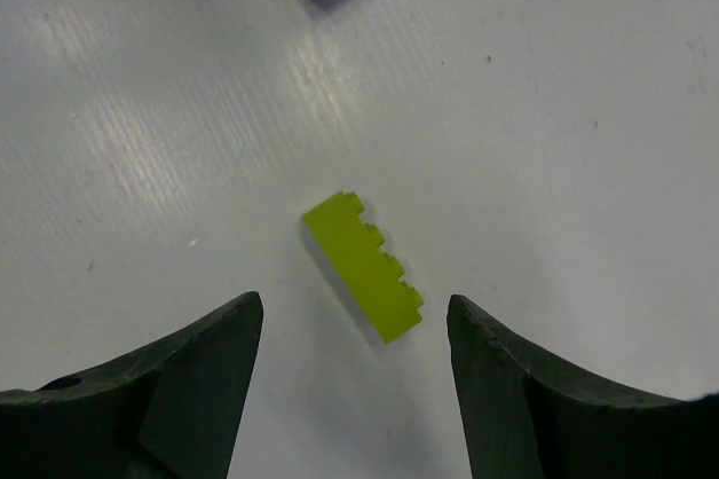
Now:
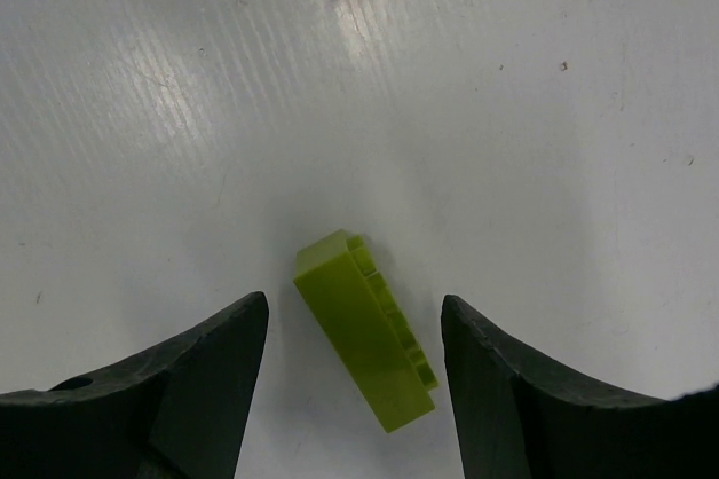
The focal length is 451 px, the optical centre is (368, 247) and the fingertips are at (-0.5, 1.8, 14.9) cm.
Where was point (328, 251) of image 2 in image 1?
[330, 206]
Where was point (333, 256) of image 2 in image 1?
[335, 209]
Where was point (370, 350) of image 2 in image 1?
[367, 273]
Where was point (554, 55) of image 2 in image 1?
[479, 52]
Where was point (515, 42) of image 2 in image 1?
[450, 45]
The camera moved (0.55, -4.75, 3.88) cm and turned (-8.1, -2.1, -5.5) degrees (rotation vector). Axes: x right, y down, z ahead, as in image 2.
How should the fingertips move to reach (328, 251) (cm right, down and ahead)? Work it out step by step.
Same point in image 1: (330, 206)
Lens distortion: small
With the camera's turn undone = (330, 206) rotated by (8.1, 2.1, 5.5) degrees = (353, 138)
Parallax in y = 138 - 251 = -113 px
Pixels from centre = 138 - 247 = -109 px
Depth = (focal length · move down - pixels from centre · move ahead) / parallax = (451 · (-4.75) - (-109) · 3.88) / (-113) = (-2142.25 - (-422.92)) / (-113) = -1719.33 / (-113) = 15.2 cm
Right of the camera = (x - centre x) · depth / focal length = (328 - 368) · 15.2 / 451 = -1.3 cm
Down from the camera = (y - centre y) · depth / focal length = (251 - 247) · 15.2 / 451 = 0.1 cm
From the fingertips = (right, down, depth) - fingertips = (-1.3, 0.1, 15.2) - (-0.5, 1.8, 14.9) = (-0.8, -1.7, 0.3) cm
Would closing now pinch that exact spot? maybe
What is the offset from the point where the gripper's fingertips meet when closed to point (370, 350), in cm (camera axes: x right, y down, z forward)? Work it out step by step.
Same point in image 1: (367, 273)
Lens distortion: small
With the camera's turn undone = (367, 273) rotated by (8.1, 2.1, 5.5) degrees = (384, 210)
Parallax in y = 210 - 350 = -140 px
Pixels from centre = 210 - 247 = -37 px
Depth = (focal length · move down - pixels from centre · move ahead) / parallax = (451 · (-4.75) - (-37) · 3.88) / (-140) = (-2142.25 - (-143.56)) / (-140) = -1998.69 / (-140) = 14.3 cm
Right of the camera = (x - centre x) · depth / focal length = (370 - 368) · 14.3 / 451 = 0.1 cm
Down from the camera = (y - centre y) · depth / focal length = (350 - 247) · 14.3 / 451 = 3.3 cm
From the fingertips = (right, down, depth) - fingertips = (0.1, 3.3, 14.3) - (-0.5, 1.8, 14.9) = (0.6, 1.5, -0.6) cm
Would closing now pinch that exact spot? yes
